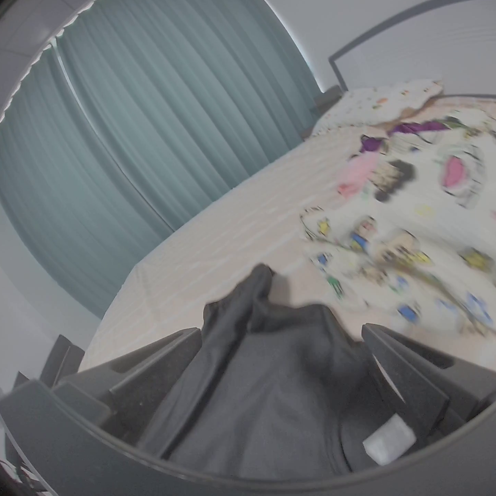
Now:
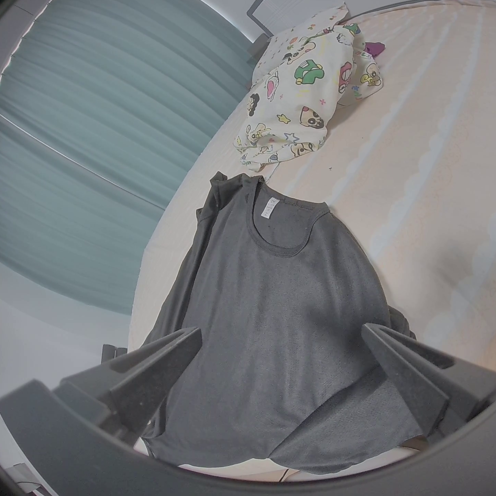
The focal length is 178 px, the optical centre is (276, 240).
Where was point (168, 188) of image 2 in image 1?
[184, 210]
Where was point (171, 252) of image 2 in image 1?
[153, 320]
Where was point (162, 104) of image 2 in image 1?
[211, 120]
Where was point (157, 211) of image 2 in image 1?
[165, 229]
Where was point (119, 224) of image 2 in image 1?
[121, 224]
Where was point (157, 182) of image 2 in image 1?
[175, 199]
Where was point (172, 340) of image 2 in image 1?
on the gripper
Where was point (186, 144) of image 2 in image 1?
[220, 171]
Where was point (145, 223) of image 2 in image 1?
[148, 235]
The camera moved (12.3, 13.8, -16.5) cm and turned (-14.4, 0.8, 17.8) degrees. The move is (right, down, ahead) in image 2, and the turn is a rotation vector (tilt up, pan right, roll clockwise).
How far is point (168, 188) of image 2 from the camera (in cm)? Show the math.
Match in image 1: (184, 210)
Lens distortion: too large to triangulate
Estimated depth ≈ 142.7 cm
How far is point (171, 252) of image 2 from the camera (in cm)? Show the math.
Match in image 1: (153, 320)
Lens distortion: too large to triangulate
Estimated depth ≈ 55.9 cm
